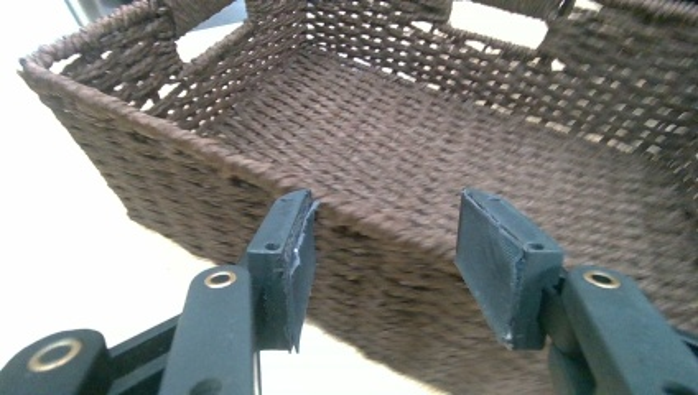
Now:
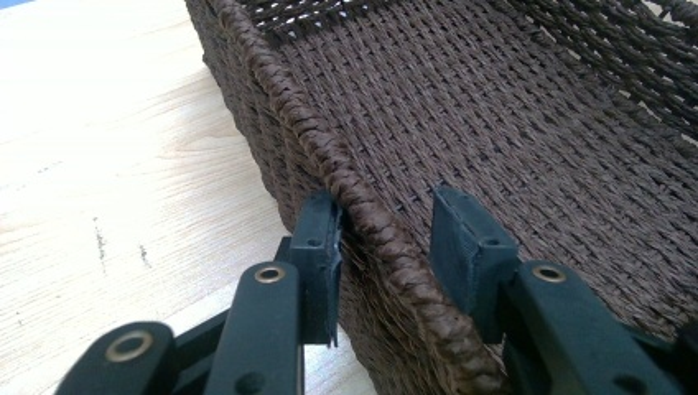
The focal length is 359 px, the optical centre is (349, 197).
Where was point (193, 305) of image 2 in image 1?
hidden
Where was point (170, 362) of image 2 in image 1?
on the gripper
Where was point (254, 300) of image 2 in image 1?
on the gripper
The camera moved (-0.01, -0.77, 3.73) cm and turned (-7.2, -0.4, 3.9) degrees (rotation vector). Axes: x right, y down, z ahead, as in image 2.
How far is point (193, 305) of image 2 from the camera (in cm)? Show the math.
In image 1: hidden, so can't triangulate
Depth ≈ 18.7 cm
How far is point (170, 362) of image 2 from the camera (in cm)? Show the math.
In image 1: it moves with the camera, so can't triangulate
Depth ≈ 5.7 cm
